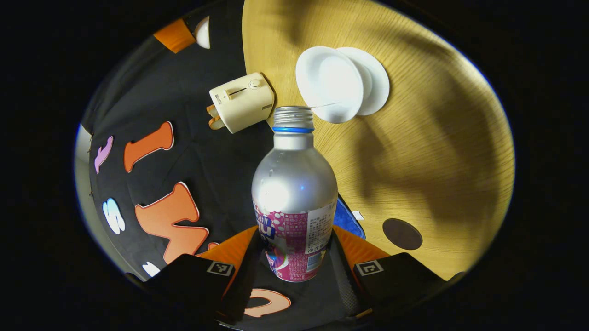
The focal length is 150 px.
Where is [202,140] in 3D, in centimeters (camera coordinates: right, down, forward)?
(-28.9, -9.4, 39.3)

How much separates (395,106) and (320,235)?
0.15 meters

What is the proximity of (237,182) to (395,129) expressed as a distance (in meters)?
0.46

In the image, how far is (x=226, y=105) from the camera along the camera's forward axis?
0.31 m

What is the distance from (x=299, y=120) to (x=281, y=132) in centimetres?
1.3

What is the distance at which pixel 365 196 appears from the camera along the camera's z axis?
22.7cm

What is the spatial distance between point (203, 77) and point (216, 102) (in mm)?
199

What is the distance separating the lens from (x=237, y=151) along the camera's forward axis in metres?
0.45

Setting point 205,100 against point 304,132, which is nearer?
point 304,132

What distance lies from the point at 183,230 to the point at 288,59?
0.58m

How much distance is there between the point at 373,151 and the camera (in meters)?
0.17

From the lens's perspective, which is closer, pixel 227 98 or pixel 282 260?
pixel 282 260

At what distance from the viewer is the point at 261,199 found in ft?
0.29

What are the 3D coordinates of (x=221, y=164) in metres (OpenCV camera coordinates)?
(-0.235, -0.008, 0.435)

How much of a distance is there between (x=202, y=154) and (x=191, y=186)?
129mm

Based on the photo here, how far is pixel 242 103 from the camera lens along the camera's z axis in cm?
32.1

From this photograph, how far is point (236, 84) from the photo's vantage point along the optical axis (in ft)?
1.00

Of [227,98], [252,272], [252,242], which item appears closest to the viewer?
[252,272]

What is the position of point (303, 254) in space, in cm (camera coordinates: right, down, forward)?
(0.7, 7.6, 9.4)

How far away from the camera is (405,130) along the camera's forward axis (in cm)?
11.2

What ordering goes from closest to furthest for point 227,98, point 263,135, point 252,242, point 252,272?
point 252,272 → point 252,242 → point 227,98 → point 263,135

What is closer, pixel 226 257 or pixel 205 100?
pixel 226 257

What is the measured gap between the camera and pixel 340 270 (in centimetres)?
6.9
